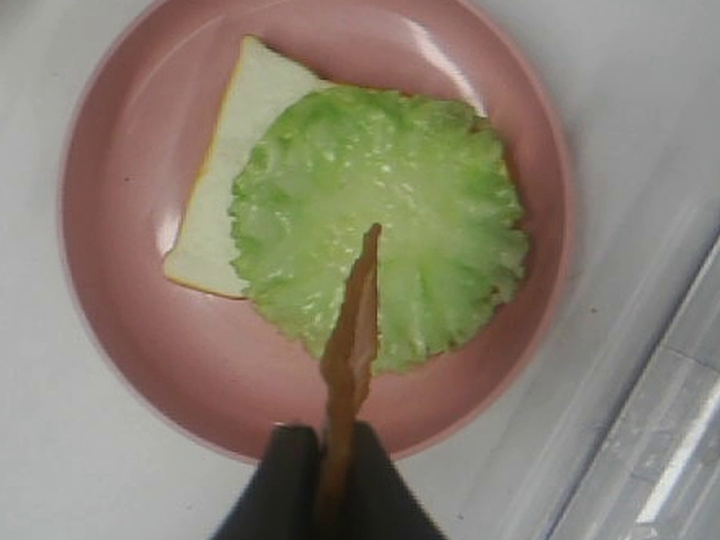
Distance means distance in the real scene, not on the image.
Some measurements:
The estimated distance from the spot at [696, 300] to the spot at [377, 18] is 7 in.
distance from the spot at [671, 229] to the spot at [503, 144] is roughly 3 in
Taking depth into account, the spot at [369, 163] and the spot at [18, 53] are 7 in apart.
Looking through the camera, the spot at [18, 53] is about 14 in away.
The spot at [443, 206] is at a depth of 13 in.
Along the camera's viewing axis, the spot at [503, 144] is 13 in out.
